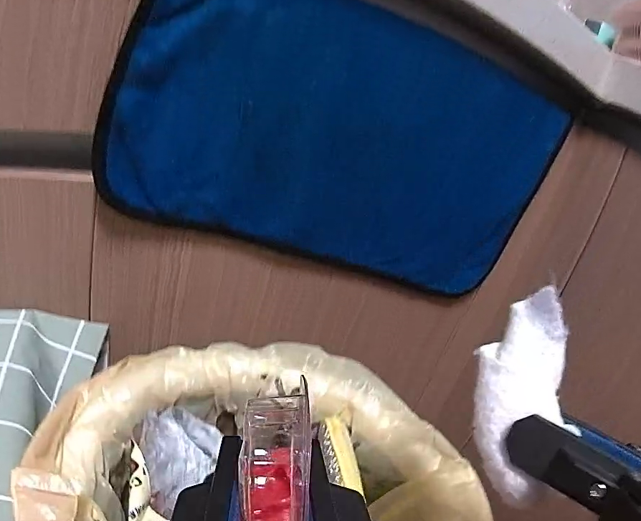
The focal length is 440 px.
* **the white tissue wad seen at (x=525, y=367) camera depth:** 14.1 centimetres
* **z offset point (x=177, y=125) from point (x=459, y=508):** 4.6 centimetres
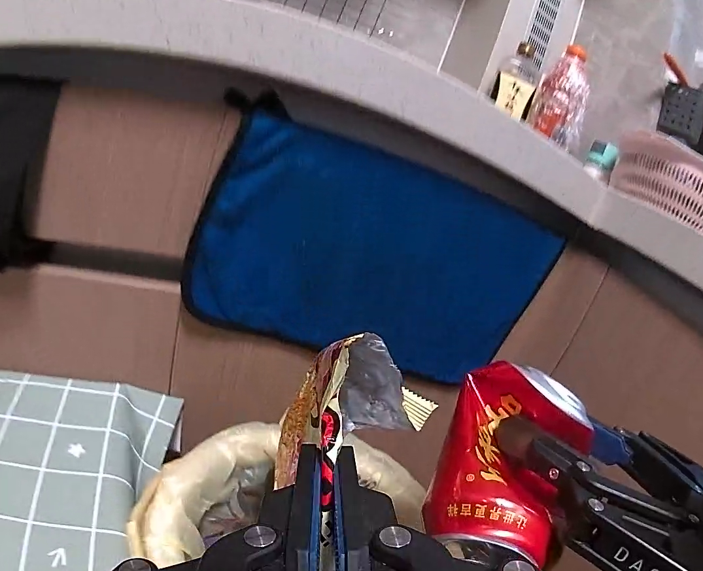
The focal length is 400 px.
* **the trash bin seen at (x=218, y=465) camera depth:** 26.5 centimetres
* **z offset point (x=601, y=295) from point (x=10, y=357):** 12.8 centimetres
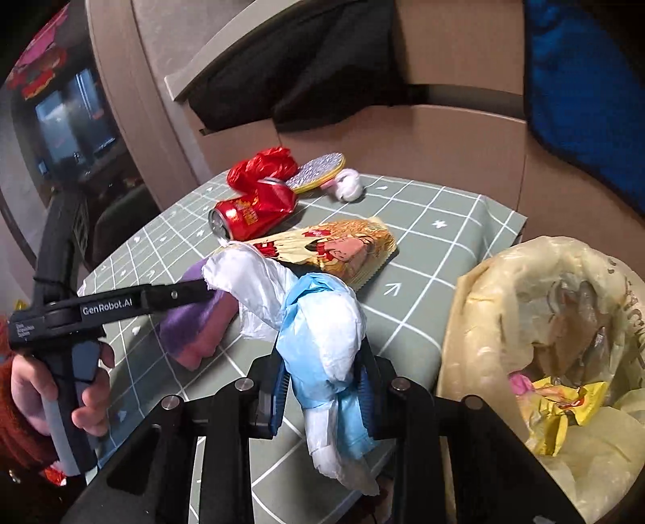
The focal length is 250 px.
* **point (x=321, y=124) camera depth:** 34.6 centimetres
